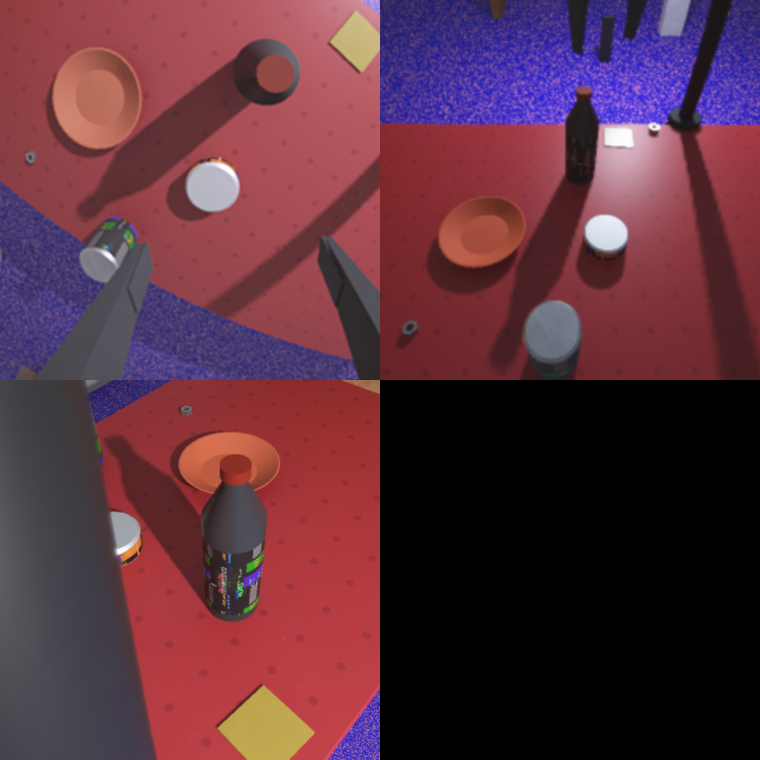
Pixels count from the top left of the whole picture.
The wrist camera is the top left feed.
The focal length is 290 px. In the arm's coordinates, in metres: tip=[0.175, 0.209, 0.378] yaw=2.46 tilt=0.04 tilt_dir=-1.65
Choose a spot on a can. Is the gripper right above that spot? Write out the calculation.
Can: pixel (213, 185)
Where the gripper would land: (234, 123)
Gap right in the image ≈ -0.035 m
Gap up in the image ≈ -0.088 m
Image right, in the arm's axes = (cos(yaw), sin(yaw)) = (cos(2.46), sin(2.46)) = (-0.777, 0.630)
Image up, in the arm's axes = (-sin(yaw), cos(yaw)) = (-0.630, -0.777)
Move = gap right · image right + gap up · image up = -0.035 · (-0.777, 0.630) + (-0.088) · (-0.630, -0.777) = (0.083, 0.046) m
New position = tip + move = (0.175, 0.209) + (0.083, 0.046) = (0.258, 0.255) m
Distance to move = √(0.083² + 0.046²) = 0.095 m
Lined up (within 0.02 m)? 0.095 ≥ 0.02, so no
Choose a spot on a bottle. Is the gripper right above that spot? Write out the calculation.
Bottle: pixel (268, 72)
Where the gripper would land: (234, 123)
Gap right in the image ≈ 0.028 m
Gap up in the image ≈ 0.082 m
Image right, in the arm's axes = (cos(yaw), sin(yaw)) = (cos(2.46), sin(2.46)) = (-0.777, 0.630)
Image up, in the arm's axes = (-sin(yaw), cos(yaw)) = (-0.630, -0.777)
Move = gap right · image right + gap up · image up = 0.028 · (-0.777, 0.630) + 0.082 · (-0.630, -0.777) = (-0.073, -0.046) m
New position = tip + move = (0.175, 0.209) + (-0.073, -0.046) = (0.102, 0.163) m
Distance to move = √((-0.073)² + (-0.046)²) = 0.086 m
Lined up (within 0.02 m)? 0.086 ≥ 0.02, so no
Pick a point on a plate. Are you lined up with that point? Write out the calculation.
Plate: pixel (97, 98)
Where the gripper would land: (234, 123)
Gap right in the image ≈ -0.223 m
Gap up in the image ≈ 0.053 m
Image right, in the arm's axes = (cos(yaw), sin(yaw)) = (cos(2.46), sin(2.46)) = (-0.777, 0.630)
Image up, in the arm's axes = (-sin(yaw), cos(yaw)) = (-0.630, -0.777)
Move = gap right · image right + gap up · image up = -0.223 · (-0.777, 0.630) + 0.053 · (-0.630, -0.777) = (0.140, -0.182) m
New position = tip + move = (0.175, 0.209) + (0.140, -0.182) = (0.315, 0.027) m
Distance to move = √(0.140² + (-0.182)²) = 0.230 m
Lined up (within 0.02 m)? 0.230 ≥ 0.02, so no
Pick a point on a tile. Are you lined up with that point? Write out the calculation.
Tile: pixel (358, 42)
Where the gripper would land: (234, 123)
Gap right in the image ≈ 0.201 m
Gap up in the image ≈ 0.131 m
Image right, in the arm's axes = (cos(yaw), sin(yaw)) = (cos(2.46), sin(2.46)) = (-0.777, 0.630)
Image up, in the arm's axes = (-sin(yaw), cos(yaw)) = (-0.630, -0.777)
Move = gap right · image right + gap up · image up = 0.201 · (-0.777, 0.630) + 0.131 · (-0.630, -0.777) = (-0.239, 0.025) m
New position = tip + move = (0.175, 0.209) + (-0.239, 0.025) = (-0.064, 0.234) m
Distance to move = √((-0.239)² + 0.025²) = 0.240 m
Lined up (within 0.02 m)? 0.240 ≥ 0.02, so no
